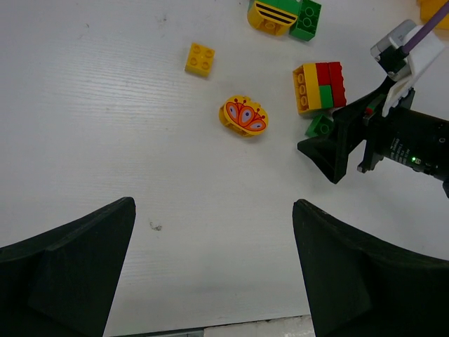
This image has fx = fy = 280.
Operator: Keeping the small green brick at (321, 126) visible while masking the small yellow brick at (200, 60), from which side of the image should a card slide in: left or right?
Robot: Left
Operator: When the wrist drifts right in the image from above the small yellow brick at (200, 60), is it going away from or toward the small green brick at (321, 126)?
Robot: Toward
